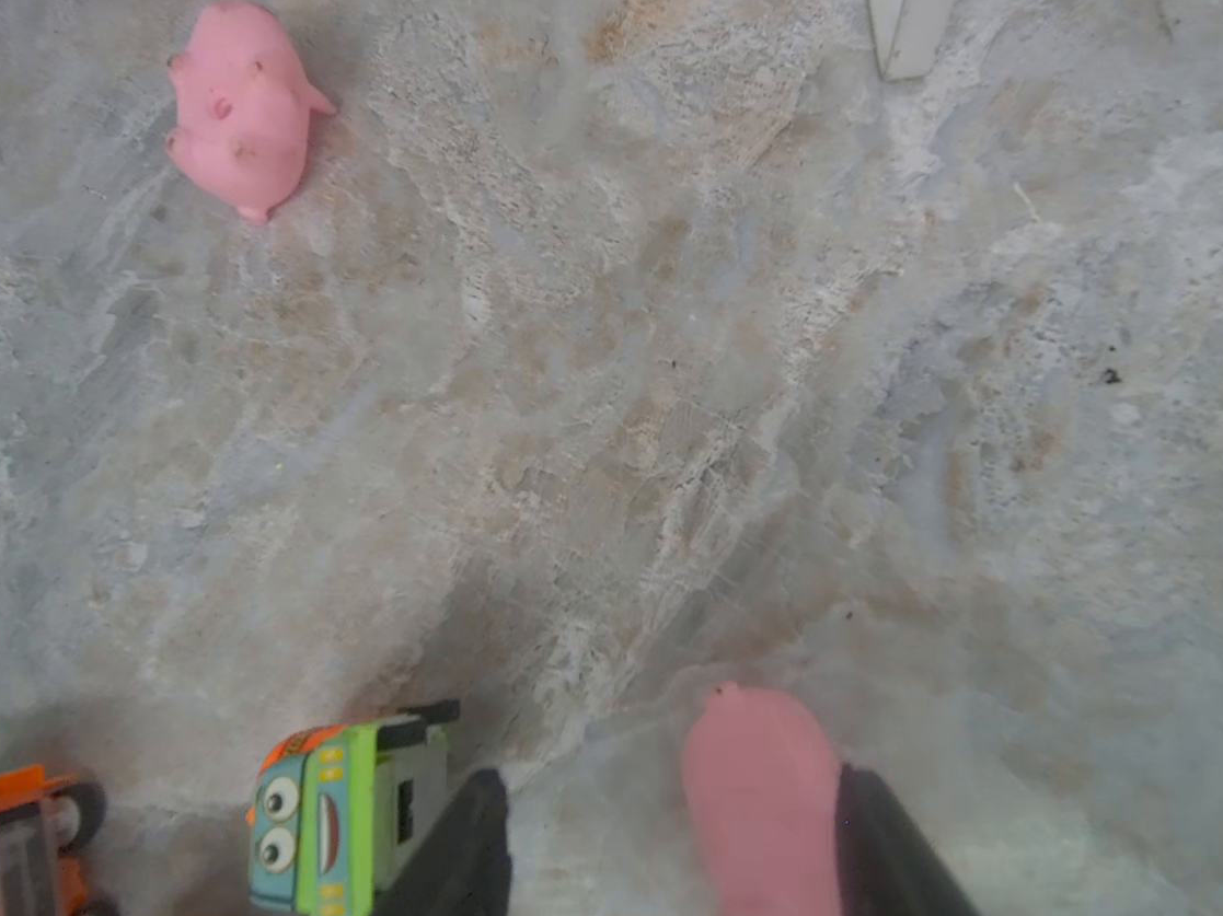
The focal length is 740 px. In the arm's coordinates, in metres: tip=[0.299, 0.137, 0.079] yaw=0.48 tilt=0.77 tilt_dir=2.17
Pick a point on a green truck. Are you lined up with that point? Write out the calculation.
Green truck: at (348, 816)
Spot straight below the gripper: (698, 745)
Error right in the picture: about -0.054 m
Error up in the picture: about -0.006 m
Picture right, in the arm's axes = (cos(yaw), sin(yaw)) = (cos(0.48), sin(0.48)) = (0.887, 0.462)
Picture up, in the arm's axes = (-sin(yaw), cos(yaw)) = (-0.462, 0.887)
Move = error right * picture right + error up * picture up = -0.054 * (0.887, 0.462) + (-0.006) * (-0.462, 0.887) = (-0.045, -0.030) m
Target = tip + move = (0.299, 0.137) + (-0.045, -0.030) = (0.254, 0.107) m
Length of the move = sqrt((-0.045)^2 + (-0.030)^2) = 0.054 m
Lined up (within 0.02 m)? 0.054 >= 0.02, so no
